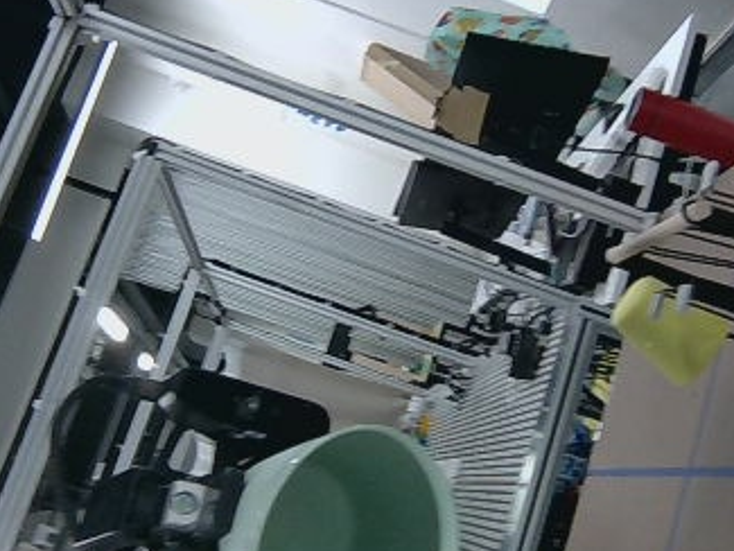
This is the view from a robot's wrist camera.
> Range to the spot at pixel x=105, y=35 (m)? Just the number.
1.52
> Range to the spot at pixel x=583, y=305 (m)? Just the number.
2.12
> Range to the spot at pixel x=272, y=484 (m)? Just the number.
0.41
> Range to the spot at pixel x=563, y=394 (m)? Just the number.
2.08
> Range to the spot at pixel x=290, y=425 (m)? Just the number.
0.56
